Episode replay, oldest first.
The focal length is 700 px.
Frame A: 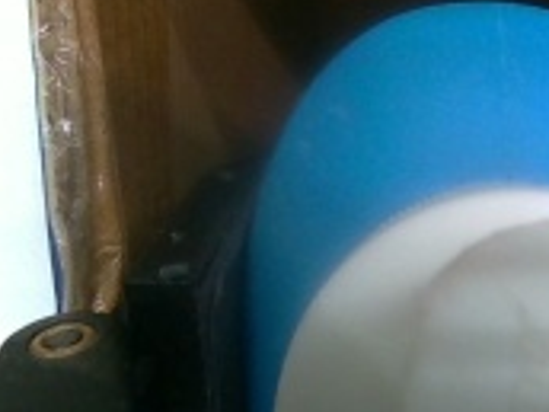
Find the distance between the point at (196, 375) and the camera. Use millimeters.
Maybe 73 mm.

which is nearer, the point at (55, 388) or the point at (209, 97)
Going with the point at (55, 388).

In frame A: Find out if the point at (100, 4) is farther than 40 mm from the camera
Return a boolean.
True

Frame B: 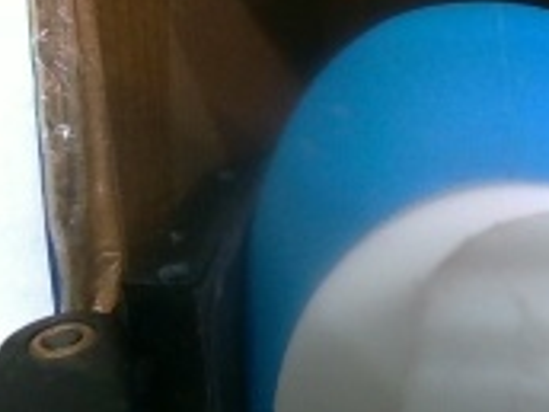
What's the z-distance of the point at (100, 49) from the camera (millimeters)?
75 mm, roughly.

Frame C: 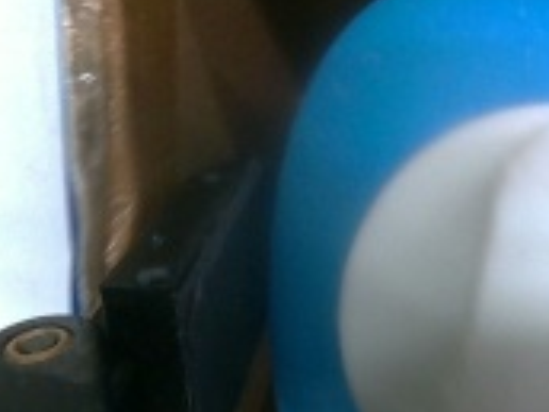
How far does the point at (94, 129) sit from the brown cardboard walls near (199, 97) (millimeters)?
Around 25 mm.

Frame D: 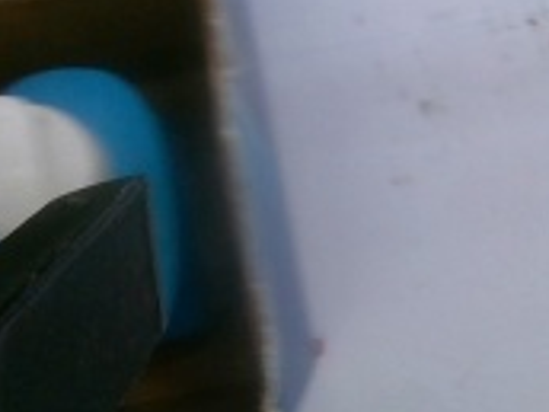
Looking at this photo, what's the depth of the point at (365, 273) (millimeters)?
Around 356 mm.

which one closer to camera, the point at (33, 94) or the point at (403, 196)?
The point at (33, 94).

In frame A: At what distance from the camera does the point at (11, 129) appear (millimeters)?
That's 272 mm.

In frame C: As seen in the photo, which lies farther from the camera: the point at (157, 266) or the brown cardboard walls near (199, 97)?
I'd go with the brown cardboard walls near (199, 97).

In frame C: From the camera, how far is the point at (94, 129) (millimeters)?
78 mm or so.

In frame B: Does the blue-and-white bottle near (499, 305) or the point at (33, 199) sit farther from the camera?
The point at (33, 199) is farther.

